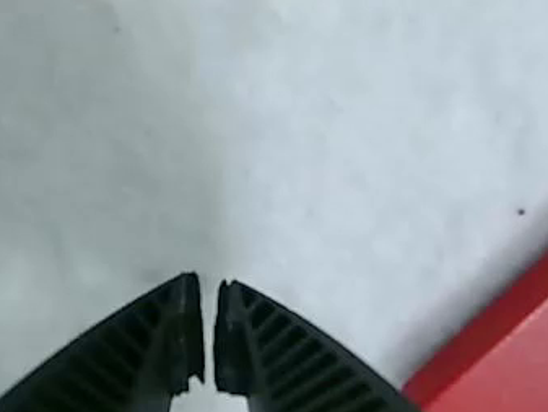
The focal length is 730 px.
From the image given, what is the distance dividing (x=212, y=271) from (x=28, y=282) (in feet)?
0.107

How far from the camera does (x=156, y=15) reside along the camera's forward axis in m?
0.114

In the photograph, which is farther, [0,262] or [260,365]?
[0,262]

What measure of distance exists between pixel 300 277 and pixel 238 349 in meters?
0.021

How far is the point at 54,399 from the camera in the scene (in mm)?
96

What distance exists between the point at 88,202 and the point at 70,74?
22 millimetres

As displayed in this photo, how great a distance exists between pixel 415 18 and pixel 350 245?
3.9 cm

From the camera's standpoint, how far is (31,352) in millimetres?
135

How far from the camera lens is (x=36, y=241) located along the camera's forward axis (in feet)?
0.412

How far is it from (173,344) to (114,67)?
4.5cm

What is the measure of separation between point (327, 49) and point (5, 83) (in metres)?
0.052

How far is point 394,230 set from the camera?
0.419 ft

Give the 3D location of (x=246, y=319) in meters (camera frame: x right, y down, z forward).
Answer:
(-0.004, 0.018, 0.115)

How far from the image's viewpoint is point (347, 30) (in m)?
0.116

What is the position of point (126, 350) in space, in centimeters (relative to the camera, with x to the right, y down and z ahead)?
(-2.2, 2.1, 10.8)

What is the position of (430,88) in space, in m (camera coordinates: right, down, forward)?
(0.025, -0.019, 0.119)

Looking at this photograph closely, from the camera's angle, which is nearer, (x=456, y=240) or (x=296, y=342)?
(x=296, y=342)

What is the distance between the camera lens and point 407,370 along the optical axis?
5.43 inches

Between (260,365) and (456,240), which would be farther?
(456,240)

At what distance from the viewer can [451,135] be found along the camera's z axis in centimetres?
12.2

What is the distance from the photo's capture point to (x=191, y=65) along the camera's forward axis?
0.117 meters
